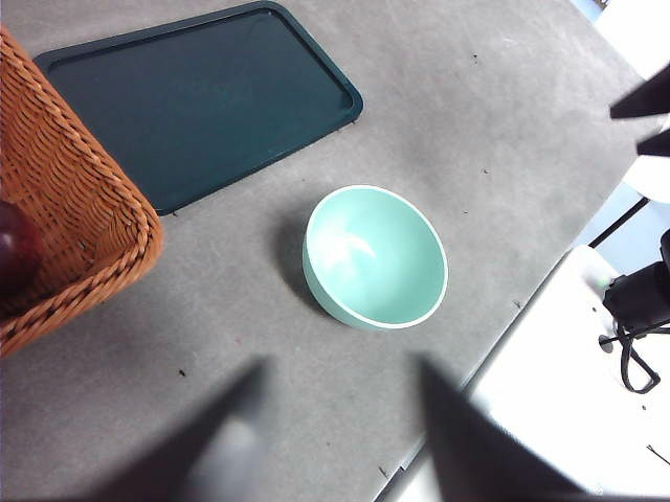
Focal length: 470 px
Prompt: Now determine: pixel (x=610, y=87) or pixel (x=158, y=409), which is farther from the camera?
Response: pixel (x=610, y=87)

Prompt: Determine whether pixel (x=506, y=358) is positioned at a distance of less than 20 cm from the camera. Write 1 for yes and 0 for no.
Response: 0

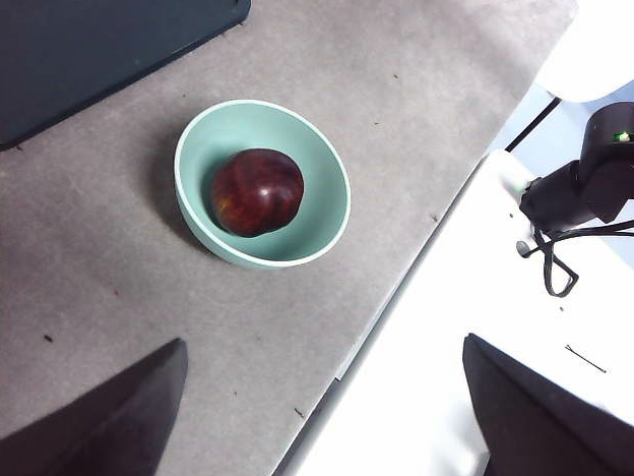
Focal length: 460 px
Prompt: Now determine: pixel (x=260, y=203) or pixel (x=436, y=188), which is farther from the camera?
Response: pixel (x=436, y=188)

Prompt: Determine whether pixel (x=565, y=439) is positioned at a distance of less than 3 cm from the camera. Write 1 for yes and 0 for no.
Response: 0

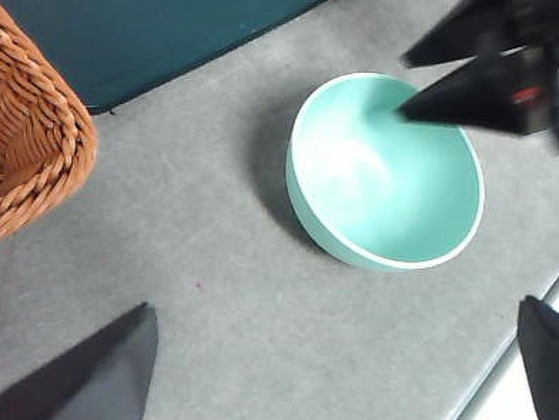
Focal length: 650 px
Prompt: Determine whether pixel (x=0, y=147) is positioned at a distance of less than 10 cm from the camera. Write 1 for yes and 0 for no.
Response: 0

